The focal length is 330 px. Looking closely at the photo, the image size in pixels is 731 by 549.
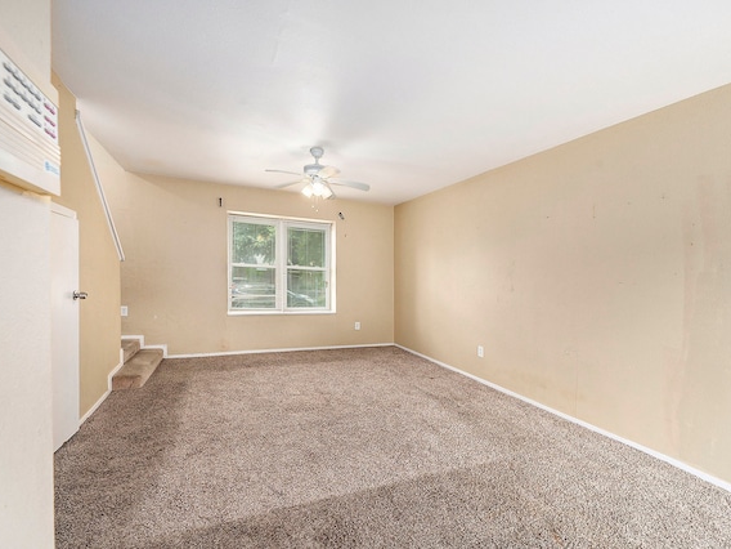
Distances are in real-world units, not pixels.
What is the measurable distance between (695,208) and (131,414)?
435cm

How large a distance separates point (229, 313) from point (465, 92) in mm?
3980

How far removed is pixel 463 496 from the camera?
5.81 feet

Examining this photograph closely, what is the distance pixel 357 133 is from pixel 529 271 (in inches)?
81.7

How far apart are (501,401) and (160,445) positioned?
2852 mm

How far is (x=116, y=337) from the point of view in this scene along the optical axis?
3343 mm

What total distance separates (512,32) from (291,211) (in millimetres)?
3787

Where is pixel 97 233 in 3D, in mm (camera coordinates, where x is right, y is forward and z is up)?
(-2287, 2846, 347)

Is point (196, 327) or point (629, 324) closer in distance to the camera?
point (629, 324)

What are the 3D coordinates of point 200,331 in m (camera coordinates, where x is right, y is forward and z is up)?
(-2.24, 4.49, -0.78)

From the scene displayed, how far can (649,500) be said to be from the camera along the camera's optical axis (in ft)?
5.81

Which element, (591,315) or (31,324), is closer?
(31,324)

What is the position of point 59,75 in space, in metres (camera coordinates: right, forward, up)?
(-1.93, 2.11, 1.26)

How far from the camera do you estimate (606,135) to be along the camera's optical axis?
2.54m

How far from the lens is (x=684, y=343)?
2.09 metres

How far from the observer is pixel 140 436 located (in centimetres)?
236

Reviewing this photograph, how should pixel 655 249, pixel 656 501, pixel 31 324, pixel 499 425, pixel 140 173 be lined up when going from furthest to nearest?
pixel 140 173
pixel 499 425
pixel 655 249
pixel 656 501
pixel 31 324

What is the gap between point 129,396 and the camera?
3.07 meters

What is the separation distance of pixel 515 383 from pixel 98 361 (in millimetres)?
3871

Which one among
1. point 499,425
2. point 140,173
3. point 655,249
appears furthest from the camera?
point 140,173

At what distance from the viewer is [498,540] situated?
1487 millimetres

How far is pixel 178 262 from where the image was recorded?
14.4 ft
